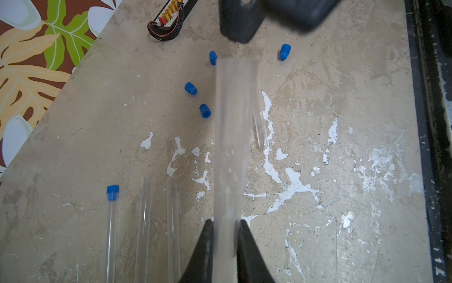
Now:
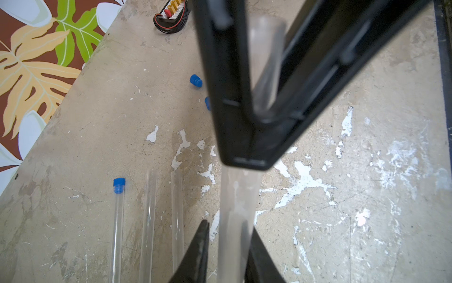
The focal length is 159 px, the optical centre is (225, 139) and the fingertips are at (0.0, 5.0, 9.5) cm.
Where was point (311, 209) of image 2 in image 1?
[301, 213]
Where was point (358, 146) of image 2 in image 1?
[343, 153]
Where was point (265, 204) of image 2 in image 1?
[258, 209]
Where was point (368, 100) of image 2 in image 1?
[351, 111]
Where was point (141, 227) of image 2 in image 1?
[136, 234]
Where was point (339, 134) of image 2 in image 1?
[326, 142]
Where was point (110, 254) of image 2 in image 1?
[103, 263]
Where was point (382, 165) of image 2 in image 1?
[364, 171]
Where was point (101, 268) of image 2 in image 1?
[93, 278]
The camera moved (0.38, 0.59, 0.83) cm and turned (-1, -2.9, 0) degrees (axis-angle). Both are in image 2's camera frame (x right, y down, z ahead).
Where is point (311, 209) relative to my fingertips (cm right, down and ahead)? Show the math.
Match in image 1: (301, 213)
Lens distortion: small
Without the rotation = (301, 213) rotated by (1, 2.9, 0) degrees = (310, 212)
Disparity in y = 212 - 209 = 3 px, too small to triangulate
Depth by eye ≈ 18.1 cm
Right of the camera ≈ 9.8 cm
Down from the camera ≈ 7.5 cm
From the fingertips = (right, down, depth) - fingertips = (9.8, 7.5, 18.1) - (0.0, 5.0, 9.5) = (9.8, 2.5, 8.6) cm
Between the fingers? no
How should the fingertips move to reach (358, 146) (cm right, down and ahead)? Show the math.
Match in image 1: (343, 153)
Lens distortion: small
Without the rotation = (343, 153) rotated by (1, 2.9, 0) degrees = (356, 151)
Disparity in y = 151 - 146 = 5 px, too small to triangulate
Depth by eye ≈ 19.0 cm
Right of the camera = (x - centre x) · depth / focal length = (358 - 225) · 19.0 / 159 = 15.9 cm
Down from the camera = (y - centre y) · depth / focal length = (146 - 139) · 19.0 / 159 = 0.8 cm
From the fingertips = (right, down, depth) - fingertips = (15.9, 0.8, 19.0) - (0.0, 5.0, 9.5) = (15.9, -4.2, 9.5) cm
Between the fingers? no
